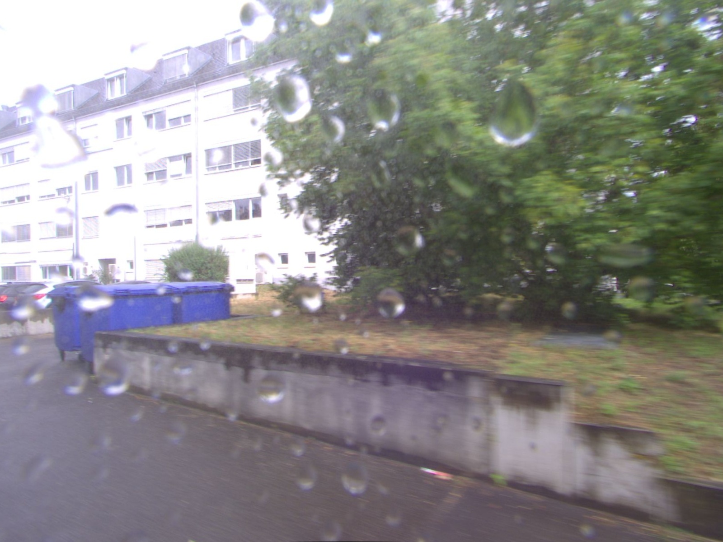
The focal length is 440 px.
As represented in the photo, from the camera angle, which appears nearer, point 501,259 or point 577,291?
point 501,259

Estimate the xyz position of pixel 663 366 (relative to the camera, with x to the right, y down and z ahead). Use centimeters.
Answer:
(271, 82, 409)

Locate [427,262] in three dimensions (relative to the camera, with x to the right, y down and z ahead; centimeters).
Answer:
(103, -14, 706)

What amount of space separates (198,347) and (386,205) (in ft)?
14.8

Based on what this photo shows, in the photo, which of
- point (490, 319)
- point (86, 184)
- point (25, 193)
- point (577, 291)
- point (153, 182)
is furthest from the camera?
point (25, 193)

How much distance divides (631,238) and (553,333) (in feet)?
4.47

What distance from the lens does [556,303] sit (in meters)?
6.54

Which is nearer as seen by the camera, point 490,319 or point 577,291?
point 577,291

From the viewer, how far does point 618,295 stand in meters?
6.57

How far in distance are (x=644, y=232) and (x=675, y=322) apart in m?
2.48

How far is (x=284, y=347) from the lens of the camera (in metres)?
4.43

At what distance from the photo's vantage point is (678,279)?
579 cm

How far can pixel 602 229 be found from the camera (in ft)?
16.6

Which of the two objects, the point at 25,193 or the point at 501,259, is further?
the point at 25,193

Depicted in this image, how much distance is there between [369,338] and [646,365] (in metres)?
2.68

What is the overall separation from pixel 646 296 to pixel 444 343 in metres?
2.54

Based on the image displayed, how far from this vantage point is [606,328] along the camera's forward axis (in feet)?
20.4

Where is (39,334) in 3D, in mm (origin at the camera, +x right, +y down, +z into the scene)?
(-8438, 1605, 11222)

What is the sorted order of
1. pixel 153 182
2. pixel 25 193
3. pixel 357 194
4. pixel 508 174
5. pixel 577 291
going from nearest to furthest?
pixel 508 174, pixel 357 194, pixel 577 291, pixel 153 182, pixel 25 193

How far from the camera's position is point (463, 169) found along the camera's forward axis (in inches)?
216

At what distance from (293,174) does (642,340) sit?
4.82 m

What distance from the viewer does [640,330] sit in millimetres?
5745

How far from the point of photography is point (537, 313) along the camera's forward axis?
7224 millimetres
